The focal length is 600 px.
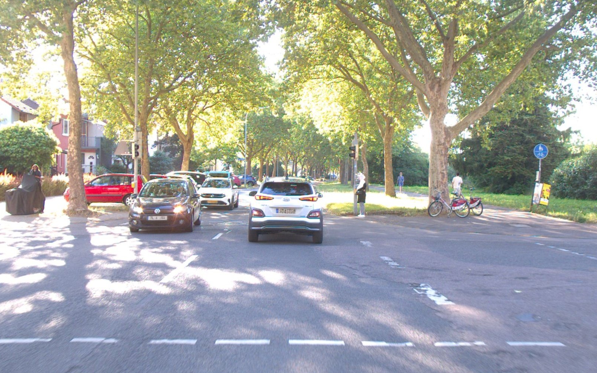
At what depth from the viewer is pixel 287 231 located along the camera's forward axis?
45.2ft

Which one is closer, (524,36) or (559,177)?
(524,36)

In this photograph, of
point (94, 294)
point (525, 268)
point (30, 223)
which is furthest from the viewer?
point (30, 223)

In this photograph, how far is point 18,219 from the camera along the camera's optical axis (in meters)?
21.9

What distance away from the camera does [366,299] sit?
797 cm

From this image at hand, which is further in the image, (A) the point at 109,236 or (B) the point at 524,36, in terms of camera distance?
(B) the point at 524,36

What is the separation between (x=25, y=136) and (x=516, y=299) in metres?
37.3

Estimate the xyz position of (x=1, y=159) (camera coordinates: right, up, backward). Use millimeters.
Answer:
(-19127, 1665, -38610)

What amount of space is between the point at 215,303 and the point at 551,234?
14185 millimetres

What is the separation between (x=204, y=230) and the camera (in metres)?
18.1

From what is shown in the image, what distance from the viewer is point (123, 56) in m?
32.4

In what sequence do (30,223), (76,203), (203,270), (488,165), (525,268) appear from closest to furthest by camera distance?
1. (203,270)
2. (525,268)
3. (30,223)
4. (76,203)
5. (488,165)

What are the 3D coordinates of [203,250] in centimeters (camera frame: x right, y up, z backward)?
(-200, -128, -1268)

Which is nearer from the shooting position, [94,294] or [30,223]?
[94,294]

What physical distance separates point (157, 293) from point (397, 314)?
3248 mm

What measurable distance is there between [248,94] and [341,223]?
22.7 metres

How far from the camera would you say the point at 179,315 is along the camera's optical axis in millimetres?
6872

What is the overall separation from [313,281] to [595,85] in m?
21.1

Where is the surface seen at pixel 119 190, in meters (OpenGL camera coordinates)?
(-8.39, -0.18, -28.22)

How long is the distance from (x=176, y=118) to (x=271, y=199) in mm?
29083

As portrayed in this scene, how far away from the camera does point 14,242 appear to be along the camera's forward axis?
14.2 meters

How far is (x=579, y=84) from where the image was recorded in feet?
90.9

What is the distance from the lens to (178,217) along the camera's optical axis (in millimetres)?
16353
